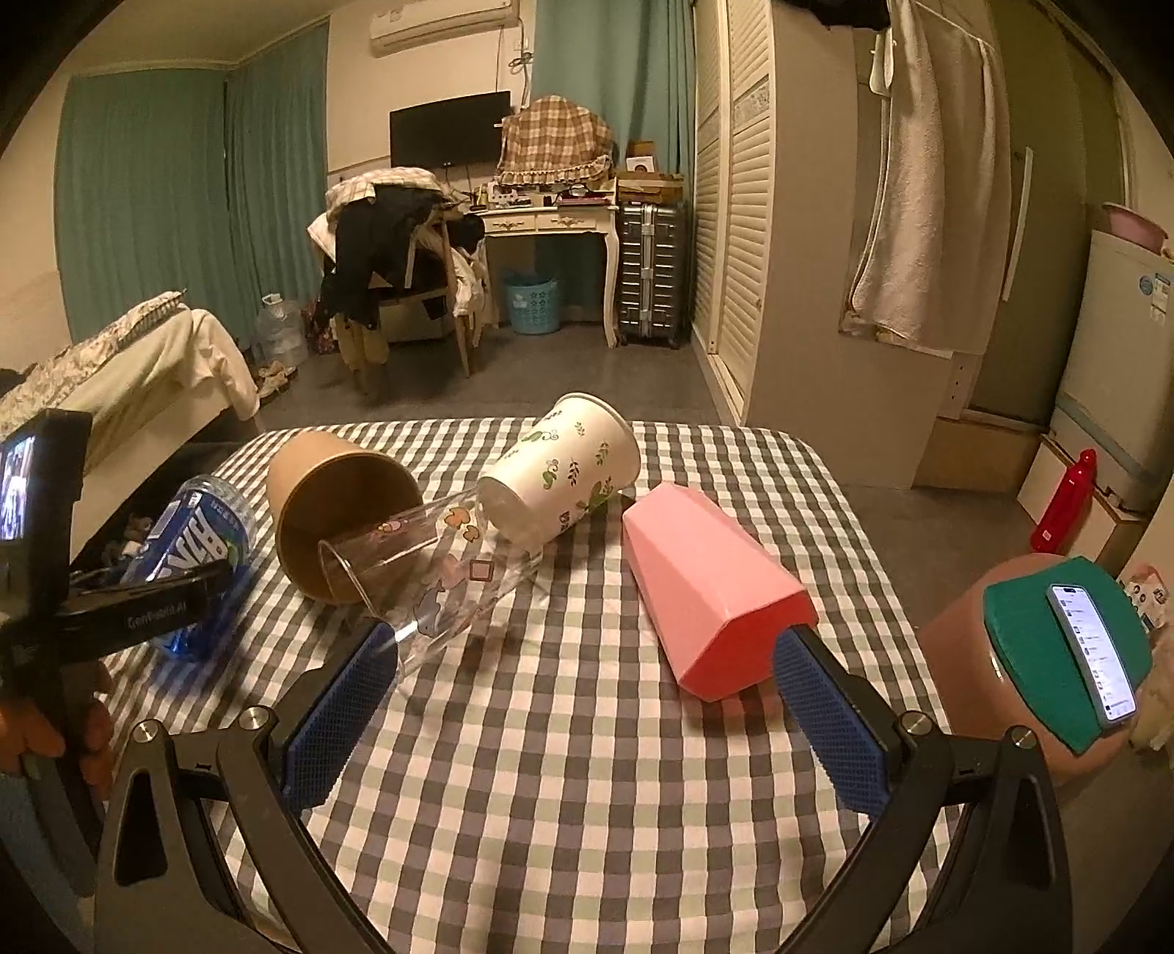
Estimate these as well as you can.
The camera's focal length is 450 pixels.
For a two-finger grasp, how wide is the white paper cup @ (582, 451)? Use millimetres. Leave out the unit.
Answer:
58
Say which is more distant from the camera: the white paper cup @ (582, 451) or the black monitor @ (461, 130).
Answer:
black monitor
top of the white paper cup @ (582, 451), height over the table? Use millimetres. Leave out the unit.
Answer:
66
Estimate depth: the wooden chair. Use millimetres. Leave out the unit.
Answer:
1831
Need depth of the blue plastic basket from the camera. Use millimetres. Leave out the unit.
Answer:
2228
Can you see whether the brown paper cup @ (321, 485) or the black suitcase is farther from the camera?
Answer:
black suitcase
